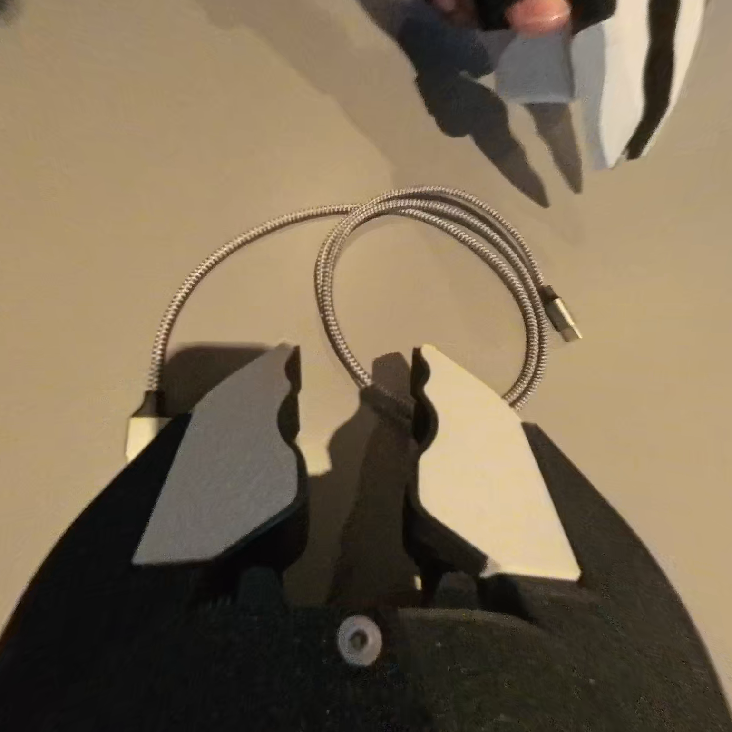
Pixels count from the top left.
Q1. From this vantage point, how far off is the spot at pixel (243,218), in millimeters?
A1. 167 mm

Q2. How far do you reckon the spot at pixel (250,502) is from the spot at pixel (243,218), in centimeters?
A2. 13.7 cm

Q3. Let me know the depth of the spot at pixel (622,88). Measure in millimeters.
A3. 155 mm

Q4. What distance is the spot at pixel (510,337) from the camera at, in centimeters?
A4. 18.6 cm

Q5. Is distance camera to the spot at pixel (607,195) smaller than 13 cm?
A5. No

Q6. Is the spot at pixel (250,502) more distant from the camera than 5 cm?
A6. Yes

